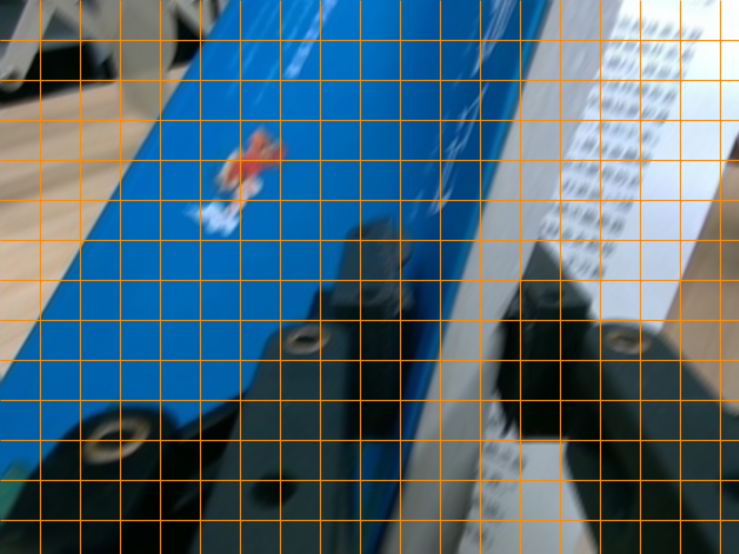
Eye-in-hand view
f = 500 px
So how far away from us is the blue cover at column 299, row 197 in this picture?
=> 15.4 centimeters
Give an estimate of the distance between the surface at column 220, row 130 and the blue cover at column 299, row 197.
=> 4.6 centimeters
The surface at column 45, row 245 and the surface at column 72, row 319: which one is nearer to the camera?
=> The surface at column 72, row 319
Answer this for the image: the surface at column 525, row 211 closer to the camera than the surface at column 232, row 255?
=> Yes
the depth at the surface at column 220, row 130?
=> 17.7 centimeters
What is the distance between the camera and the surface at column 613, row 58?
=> 16.2 centimeters
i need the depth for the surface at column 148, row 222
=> 16.9 centimeters
